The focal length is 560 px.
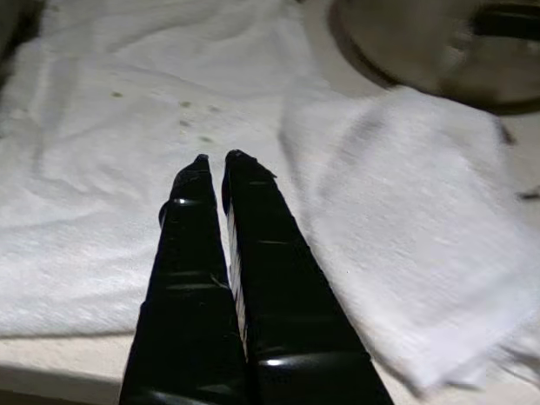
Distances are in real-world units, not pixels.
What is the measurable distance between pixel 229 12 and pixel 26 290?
0.36m

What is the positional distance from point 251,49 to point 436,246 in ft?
0.93

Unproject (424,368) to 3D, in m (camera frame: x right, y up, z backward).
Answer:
(0.089, -0.098, -0.347)

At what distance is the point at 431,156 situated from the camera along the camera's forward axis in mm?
382

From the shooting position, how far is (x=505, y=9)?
1.397ft

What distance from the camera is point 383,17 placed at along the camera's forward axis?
50.4 centimetres

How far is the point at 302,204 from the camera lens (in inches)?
15.76

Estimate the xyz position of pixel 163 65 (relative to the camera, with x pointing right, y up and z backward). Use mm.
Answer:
(-100, 128, -518)

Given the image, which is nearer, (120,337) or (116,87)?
(120,337)

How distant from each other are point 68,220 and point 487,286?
279 mm

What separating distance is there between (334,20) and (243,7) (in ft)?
0.32

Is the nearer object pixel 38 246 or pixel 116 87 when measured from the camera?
pixel 38 246

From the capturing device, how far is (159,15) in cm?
56.7

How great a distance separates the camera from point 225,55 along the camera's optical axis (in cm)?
54.0

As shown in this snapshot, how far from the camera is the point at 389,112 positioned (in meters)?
0.39

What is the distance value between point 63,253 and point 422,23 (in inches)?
13.47

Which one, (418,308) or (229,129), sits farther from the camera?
(229,129)

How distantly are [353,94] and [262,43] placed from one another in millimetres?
108

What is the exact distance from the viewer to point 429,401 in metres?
0.35

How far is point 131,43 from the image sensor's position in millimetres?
536

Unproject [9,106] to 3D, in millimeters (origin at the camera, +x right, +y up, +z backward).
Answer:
(-225, 83, -456)
